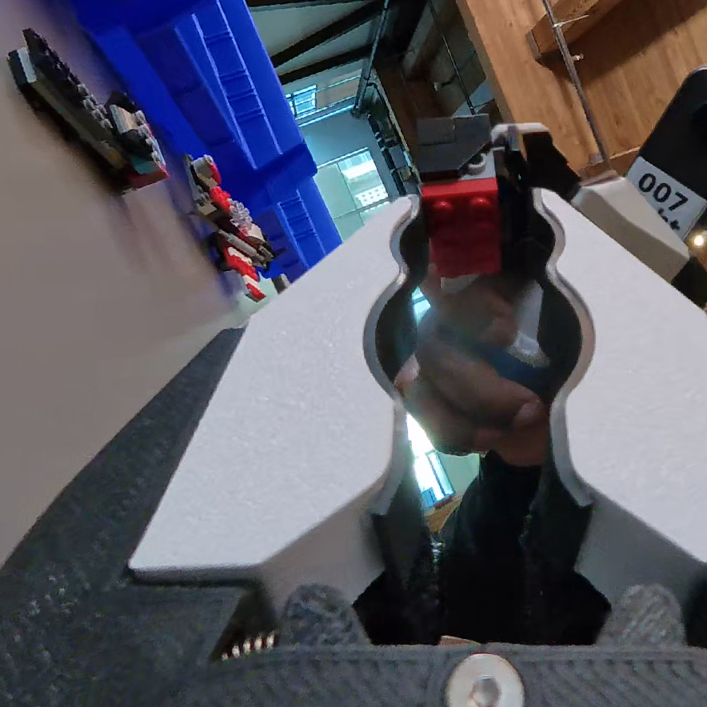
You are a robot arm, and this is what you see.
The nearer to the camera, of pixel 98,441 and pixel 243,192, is pixel 98,441.
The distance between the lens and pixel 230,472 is 8.0 centimetres.
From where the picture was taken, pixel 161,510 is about 7.7 centimetres away.
